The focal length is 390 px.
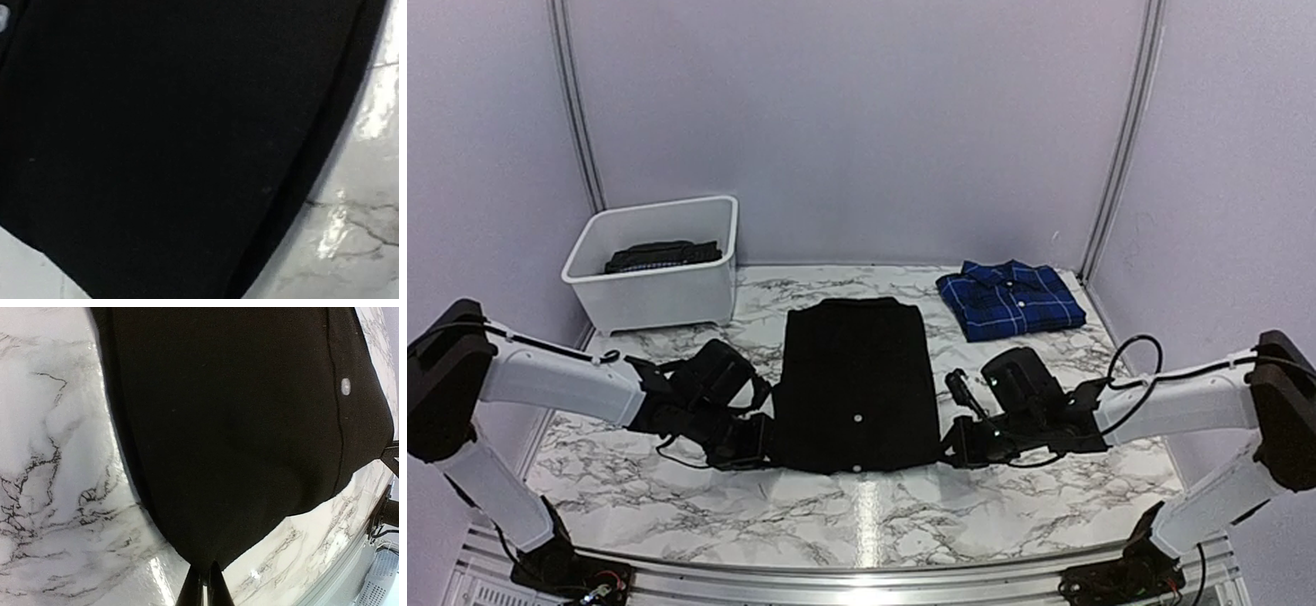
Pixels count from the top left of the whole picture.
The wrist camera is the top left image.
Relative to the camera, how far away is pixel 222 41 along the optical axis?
0.124m

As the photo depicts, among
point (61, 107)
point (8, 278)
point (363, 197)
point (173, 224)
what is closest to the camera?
point (363, 197)

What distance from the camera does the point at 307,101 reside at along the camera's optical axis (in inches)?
4.41

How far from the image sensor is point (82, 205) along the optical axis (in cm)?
14.4

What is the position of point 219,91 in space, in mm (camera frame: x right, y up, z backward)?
(6, 18, -124)

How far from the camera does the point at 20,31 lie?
0.161 m

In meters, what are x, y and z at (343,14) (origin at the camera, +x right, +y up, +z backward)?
(0.044, 0.041, -0.108)

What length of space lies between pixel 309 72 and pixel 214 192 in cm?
4.7

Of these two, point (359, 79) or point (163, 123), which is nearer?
point (359, 79)

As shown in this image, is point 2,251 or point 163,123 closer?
point 163,123

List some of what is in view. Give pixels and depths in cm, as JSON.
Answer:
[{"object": "black cloth", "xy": [155, 91], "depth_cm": 13.3}]

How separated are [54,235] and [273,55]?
11.0cm

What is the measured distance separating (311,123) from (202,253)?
0.053 m

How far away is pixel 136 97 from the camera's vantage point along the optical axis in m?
0.136

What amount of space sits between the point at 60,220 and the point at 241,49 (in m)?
0.096

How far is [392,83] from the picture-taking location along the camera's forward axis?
4.18 inches

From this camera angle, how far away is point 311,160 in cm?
11.3

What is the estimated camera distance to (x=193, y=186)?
0.415ft
